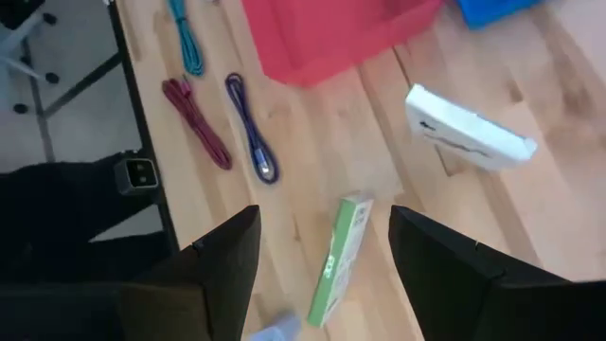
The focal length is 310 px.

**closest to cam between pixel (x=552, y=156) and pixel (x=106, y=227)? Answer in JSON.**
{"answer": "pixel (x=552, y=156)"}

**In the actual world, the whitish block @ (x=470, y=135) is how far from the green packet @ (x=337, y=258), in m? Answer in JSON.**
{"answer_m": 0.141}

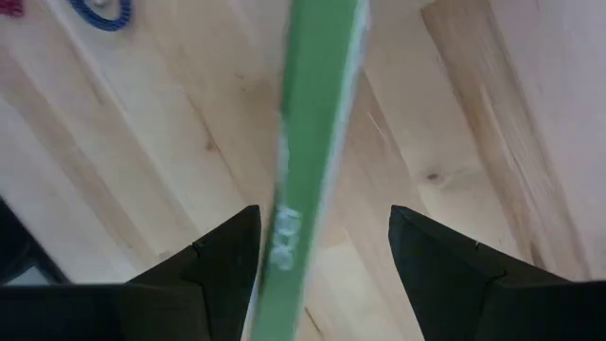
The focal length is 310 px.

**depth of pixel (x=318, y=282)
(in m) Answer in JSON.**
{"answer_m": 0.193}

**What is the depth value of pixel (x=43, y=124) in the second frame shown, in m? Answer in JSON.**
{"answer_m": 0.196}

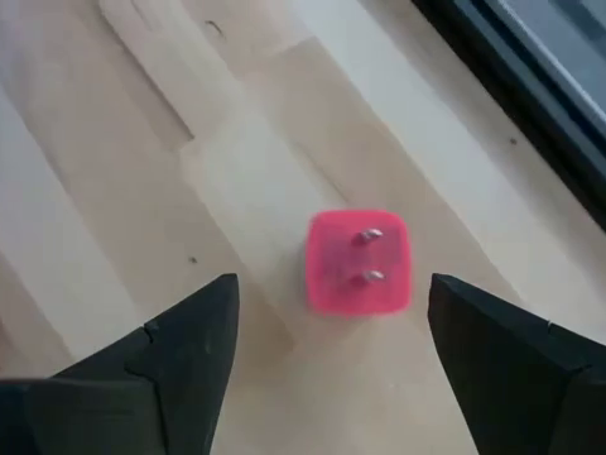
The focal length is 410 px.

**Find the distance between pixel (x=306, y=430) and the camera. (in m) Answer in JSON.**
{"answer_m": 0.157}

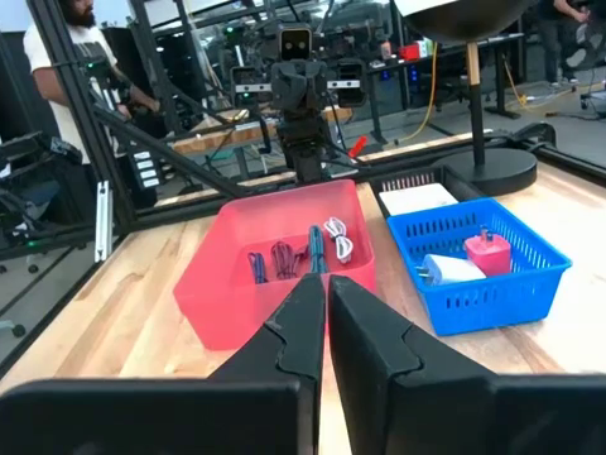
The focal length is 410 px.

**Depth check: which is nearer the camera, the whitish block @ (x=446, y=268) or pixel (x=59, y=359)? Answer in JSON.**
{"answer": "whitish block @ (x=446, y=268)"}

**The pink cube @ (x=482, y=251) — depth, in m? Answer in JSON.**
{"answer_m": 0.376}

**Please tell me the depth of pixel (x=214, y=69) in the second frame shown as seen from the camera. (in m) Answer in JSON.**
{"answer_m": 0.158}

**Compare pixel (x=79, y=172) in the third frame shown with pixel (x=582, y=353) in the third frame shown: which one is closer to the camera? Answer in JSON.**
{"answer": "pixel (x=582, y=353) in the third frame shown"}

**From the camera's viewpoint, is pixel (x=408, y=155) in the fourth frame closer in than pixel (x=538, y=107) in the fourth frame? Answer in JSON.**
{"answer": true}

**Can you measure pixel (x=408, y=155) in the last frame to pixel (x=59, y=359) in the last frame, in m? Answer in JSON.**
{"answer_m": 0.650}

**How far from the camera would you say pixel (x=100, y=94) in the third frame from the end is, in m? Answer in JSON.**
{"answer_m": 0.179}

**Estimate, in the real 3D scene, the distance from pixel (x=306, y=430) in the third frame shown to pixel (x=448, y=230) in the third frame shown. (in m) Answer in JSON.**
{"answer_m": 0.100}

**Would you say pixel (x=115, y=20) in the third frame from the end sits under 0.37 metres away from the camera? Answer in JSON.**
{"answer": true}

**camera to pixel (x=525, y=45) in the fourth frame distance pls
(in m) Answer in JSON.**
{"answer_m": 4.446}

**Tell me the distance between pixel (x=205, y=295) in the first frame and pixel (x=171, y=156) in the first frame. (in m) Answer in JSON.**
{"answer_m": 0.430}

